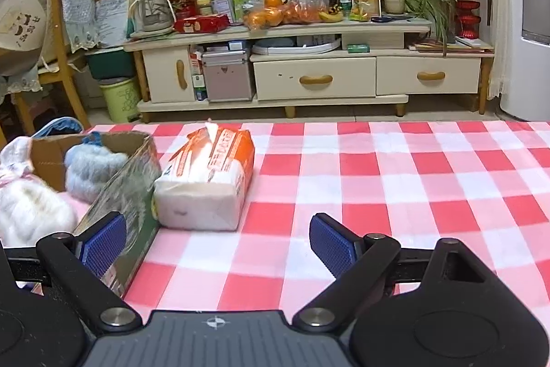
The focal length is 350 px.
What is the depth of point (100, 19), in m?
1.698
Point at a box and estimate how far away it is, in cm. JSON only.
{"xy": [49, 153], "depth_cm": 41.5}
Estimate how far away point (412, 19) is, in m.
1.256
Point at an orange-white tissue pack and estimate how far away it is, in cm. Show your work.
Pixel: (201, 188)
Edges: (165, 169), (247, 188)
Size in pixels = √((247 − 165)² + (188 − 169)²) = 84 px
Real size ≈ 9.4 cm
Distance from the camera = focal length × real size ÷ size in pixels = 350 × 9.4 ÷ 84 = 39.2 cm
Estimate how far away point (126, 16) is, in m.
1.672
